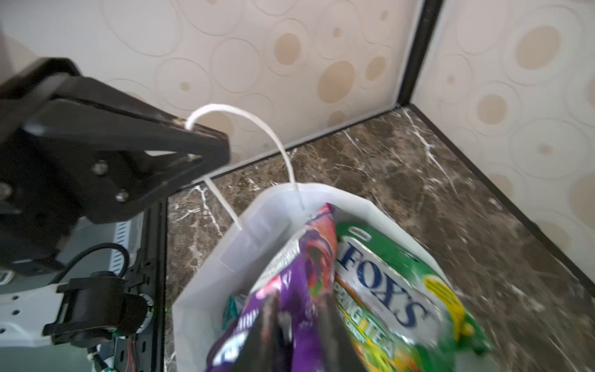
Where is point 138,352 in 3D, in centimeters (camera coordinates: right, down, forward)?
(-28.6, 28.3, 37.4)

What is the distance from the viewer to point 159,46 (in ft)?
1.20

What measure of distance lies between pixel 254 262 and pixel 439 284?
0.17 meters

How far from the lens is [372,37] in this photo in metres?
0.48

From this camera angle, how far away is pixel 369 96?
61.0 centimetres

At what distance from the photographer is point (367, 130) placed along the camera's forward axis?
571mm

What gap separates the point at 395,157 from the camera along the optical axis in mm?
513

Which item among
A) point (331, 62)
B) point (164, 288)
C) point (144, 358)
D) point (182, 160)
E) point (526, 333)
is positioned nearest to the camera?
point (182, 160)

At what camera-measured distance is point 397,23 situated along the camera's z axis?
0.48 m

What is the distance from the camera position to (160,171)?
134 millimetres

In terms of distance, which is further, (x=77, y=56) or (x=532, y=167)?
(x=532, y=167)

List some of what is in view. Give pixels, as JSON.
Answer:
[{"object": "purple packet", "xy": [290, 283]}]

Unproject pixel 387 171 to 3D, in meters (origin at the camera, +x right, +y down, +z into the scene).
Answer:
(0.216, -0.028, 0.498)

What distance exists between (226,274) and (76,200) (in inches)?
4.72

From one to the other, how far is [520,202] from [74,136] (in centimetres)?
65.2

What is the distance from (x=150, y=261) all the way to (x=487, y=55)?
31.33 inches

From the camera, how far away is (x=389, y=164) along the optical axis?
1.661ft

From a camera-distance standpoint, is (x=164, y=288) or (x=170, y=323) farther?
(x=164, y=288)
